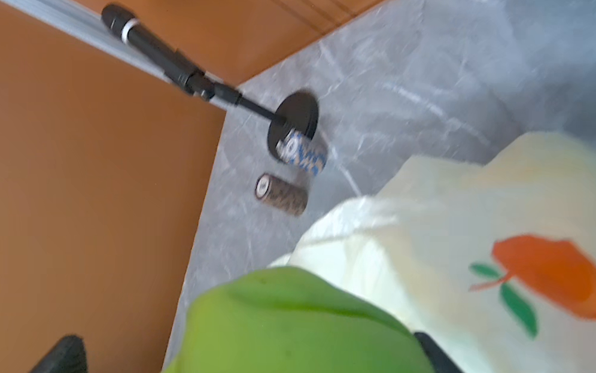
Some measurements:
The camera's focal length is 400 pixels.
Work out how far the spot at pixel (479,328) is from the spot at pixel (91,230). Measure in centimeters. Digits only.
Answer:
74.9
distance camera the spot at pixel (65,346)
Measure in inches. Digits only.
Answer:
3.4
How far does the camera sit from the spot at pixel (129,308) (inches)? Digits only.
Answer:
30.9
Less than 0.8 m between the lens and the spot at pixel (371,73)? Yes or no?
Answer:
Yes.
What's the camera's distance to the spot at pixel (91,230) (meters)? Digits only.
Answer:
0.748
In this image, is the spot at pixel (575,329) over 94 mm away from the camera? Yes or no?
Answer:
Yes.
